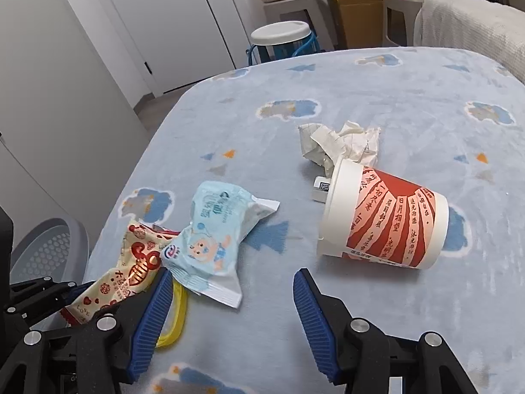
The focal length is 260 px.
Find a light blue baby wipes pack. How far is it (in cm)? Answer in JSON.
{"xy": [201, 257], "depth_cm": 19.0}
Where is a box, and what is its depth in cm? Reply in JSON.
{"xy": [365, 22], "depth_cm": 98.3}
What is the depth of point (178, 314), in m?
0.191
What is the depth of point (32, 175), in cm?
56.0
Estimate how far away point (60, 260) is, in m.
0.416
